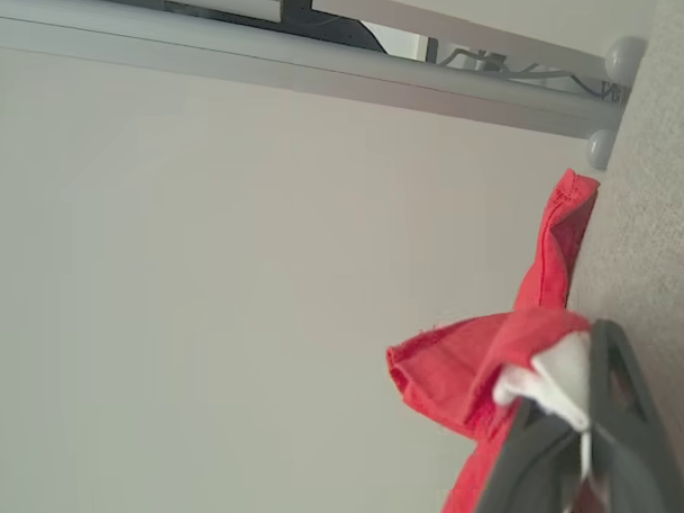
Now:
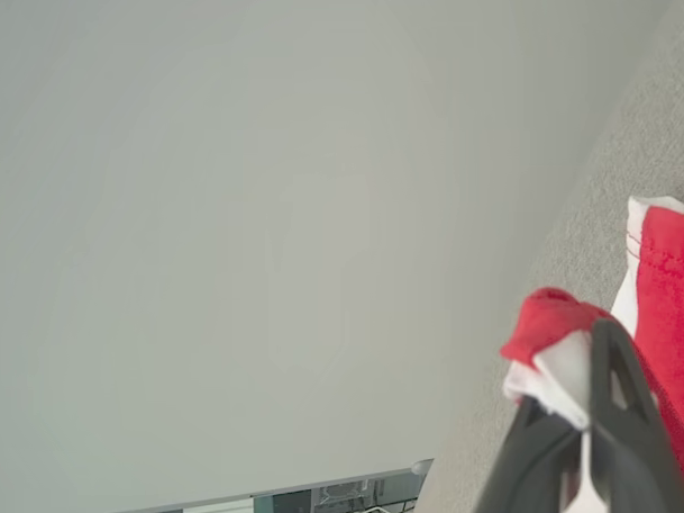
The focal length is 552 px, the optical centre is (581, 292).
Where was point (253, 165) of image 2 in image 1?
[248, 412]
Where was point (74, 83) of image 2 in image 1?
[94, 365]
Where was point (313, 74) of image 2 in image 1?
[298, 331]
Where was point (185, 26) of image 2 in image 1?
[189, 309]
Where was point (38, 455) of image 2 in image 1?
out of view
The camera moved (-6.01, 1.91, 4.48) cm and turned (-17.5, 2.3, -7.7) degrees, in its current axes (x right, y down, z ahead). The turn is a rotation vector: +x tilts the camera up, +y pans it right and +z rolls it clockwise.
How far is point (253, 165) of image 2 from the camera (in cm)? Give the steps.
Match in image 1: (248, 412)
Lens distortion: small
With the camera's turn undone = (248, 412) rotated by (17.5, -2.3, 7.7) degrees = (217, 195)
Disparity in x = 217 − 253 = -36 px
Pixels from centre = 217 − 581 = -364 px
Depth = (focal length × move right − pixels from centre × move ahead) ÷ disparity = (552 × (-6.01) − (-364) × 4.48) ÷ (-36) = (-3317.52 − (-1630.72)) ÷ (-36) = -1686.8 ÷ (-36) = 46.9 cm
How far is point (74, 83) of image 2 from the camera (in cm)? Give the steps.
Match in image 1: (94, 365)
Lens distortion: too large to triangulate
Depth by eye ≈ 38.7 cm
